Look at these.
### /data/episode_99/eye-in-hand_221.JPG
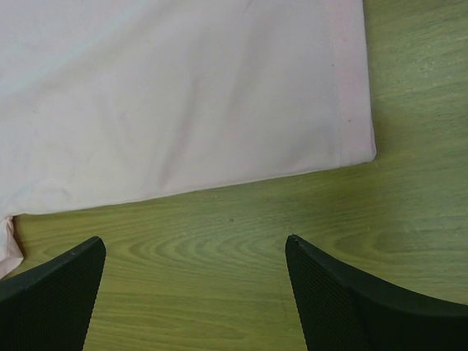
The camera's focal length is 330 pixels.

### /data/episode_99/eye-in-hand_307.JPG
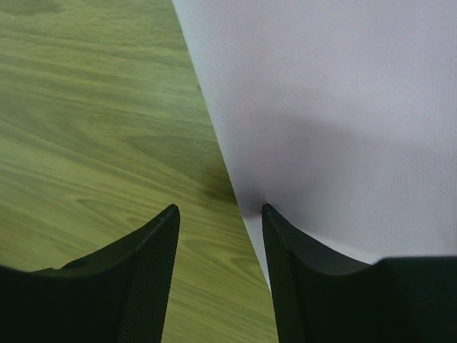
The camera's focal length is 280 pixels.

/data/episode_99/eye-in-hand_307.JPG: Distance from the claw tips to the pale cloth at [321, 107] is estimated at 7 cm.
